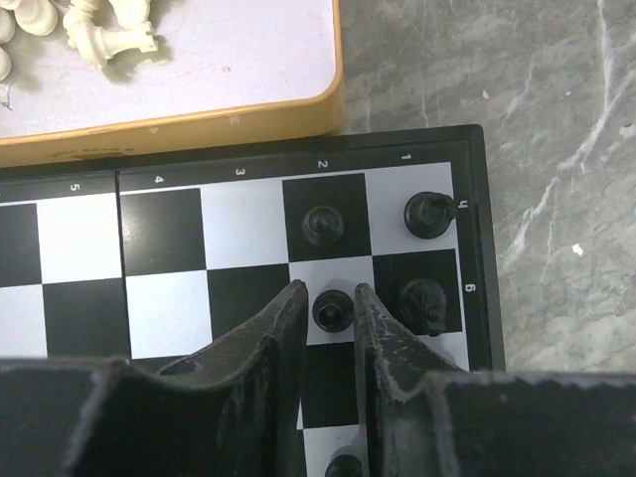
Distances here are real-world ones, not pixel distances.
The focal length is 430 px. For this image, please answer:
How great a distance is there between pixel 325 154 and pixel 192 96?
6.5cm

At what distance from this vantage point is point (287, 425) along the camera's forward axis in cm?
11.9

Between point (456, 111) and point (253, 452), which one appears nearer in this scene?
point (253, 452)

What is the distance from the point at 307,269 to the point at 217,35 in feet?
0.353

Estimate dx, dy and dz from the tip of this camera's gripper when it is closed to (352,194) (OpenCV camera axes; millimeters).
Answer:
(9, -35, 13)

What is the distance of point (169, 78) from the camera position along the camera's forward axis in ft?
0.609

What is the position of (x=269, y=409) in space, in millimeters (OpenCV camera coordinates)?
(-10, 36, 91)

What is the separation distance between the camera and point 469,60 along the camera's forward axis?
0.576 feet

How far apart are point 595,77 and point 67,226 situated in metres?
0.222

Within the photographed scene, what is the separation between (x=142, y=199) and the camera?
0.170m

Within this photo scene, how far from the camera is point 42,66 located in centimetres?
18.9

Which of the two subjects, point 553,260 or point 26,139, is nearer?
point 26,139

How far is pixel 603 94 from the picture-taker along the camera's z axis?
170 millimetres

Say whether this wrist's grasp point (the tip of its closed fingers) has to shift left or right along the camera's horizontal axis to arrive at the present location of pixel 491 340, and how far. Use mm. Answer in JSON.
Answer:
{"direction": "right", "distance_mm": 61}

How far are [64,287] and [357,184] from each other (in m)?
0.120

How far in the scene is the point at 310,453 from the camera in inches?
6.35

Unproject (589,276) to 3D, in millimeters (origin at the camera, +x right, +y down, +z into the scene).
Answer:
(113, 16, 170)

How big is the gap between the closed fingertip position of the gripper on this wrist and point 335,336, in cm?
2.2

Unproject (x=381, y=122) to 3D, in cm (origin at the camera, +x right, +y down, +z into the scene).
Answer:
(2.7, -4.8, 17.8)

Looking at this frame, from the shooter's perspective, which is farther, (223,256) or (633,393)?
(223,256)

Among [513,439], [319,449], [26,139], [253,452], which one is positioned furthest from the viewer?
[319,449]

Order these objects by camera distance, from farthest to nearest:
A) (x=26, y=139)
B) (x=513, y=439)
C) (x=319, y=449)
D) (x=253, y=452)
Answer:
(x=319, y=449), (x=26, y=139), (x=253, y=452), (x=513, y=439)

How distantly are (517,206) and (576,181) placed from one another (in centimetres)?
2.7

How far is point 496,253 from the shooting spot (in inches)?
6.82

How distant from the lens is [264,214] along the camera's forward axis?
0.165m

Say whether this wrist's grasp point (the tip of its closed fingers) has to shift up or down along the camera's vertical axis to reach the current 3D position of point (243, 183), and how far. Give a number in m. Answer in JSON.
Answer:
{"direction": "up", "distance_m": 0.039}

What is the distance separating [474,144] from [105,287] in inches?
5.97
